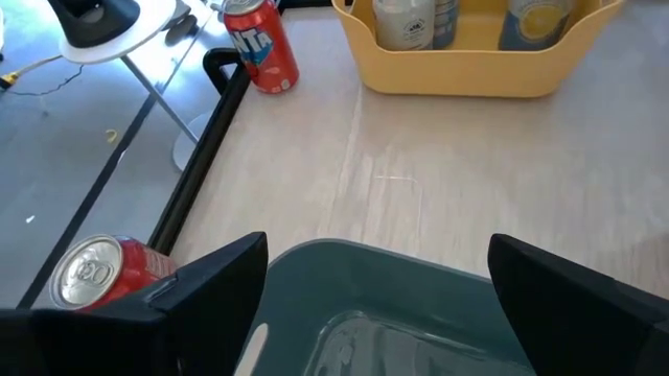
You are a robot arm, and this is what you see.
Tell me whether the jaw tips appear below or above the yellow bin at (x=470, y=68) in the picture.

Below

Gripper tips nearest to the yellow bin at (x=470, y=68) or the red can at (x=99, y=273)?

The red can

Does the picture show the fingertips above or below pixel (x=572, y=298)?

Above

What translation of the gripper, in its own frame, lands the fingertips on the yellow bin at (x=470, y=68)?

5.2 inches to the right, 2.2 inches up, 11.4 inches forward

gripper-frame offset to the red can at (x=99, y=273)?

7.1 inches to the left, 3.2 inches down, 4.2 inches forward

